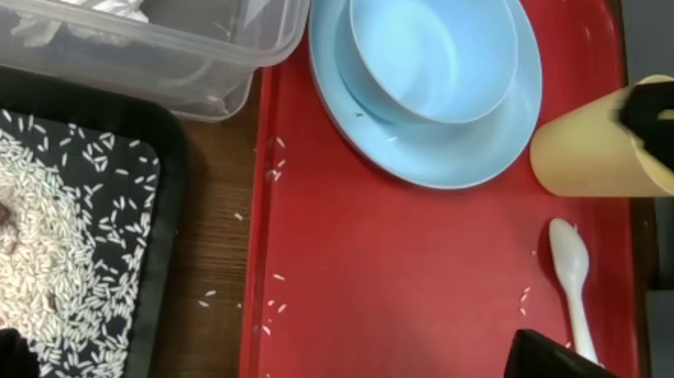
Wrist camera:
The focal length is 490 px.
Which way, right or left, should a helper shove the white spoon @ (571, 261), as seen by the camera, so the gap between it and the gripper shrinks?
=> left
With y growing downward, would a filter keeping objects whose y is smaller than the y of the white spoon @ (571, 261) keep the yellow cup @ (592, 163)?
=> yes
